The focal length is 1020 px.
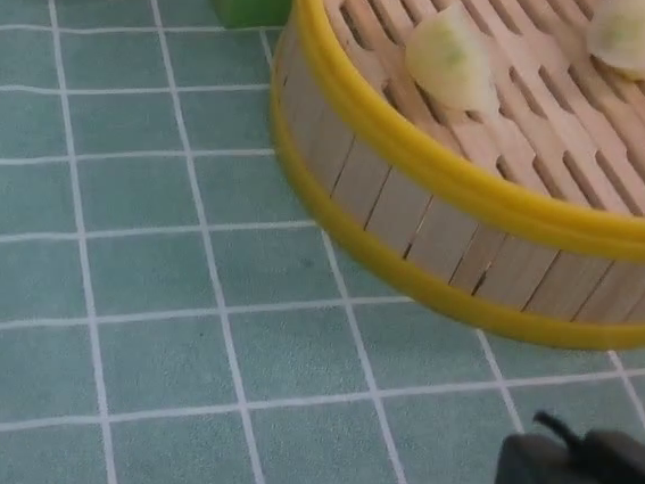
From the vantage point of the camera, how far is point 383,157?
373 millimetres

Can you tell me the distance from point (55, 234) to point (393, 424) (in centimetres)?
14.3

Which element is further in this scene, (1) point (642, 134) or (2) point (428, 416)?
(1) point (642, 134)

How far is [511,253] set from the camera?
14.61 inches

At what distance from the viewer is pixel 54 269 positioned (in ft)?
1.215

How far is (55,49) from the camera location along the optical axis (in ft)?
1.463

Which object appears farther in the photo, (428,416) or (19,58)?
(19,58)

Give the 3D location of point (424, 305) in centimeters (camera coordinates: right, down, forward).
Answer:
(3.9, 2.5, 40.5)

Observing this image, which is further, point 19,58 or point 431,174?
point 19,58

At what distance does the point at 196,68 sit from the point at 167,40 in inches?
0.86

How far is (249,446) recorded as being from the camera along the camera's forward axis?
1.142 ft

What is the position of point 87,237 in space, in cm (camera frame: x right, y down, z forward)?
(-8.9, -0.2, 38.4)

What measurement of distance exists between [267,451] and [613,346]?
14.9 cm

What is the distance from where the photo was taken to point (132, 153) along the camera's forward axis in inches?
16.41

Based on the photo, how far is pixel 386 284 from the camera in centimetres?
40.7

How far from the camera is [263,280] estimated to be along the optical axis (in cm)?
39.2

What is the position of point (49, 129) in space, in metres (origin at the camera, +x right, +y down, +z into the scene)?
(-0.112, -0.047, 0.414)

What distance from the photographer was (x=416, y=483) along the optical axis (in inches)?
14.15

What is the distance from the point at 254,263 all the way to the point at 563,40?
0.580ft

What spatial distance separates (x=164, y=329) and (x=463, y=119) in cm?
14.8

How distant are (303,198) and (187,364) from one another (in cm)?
9.3
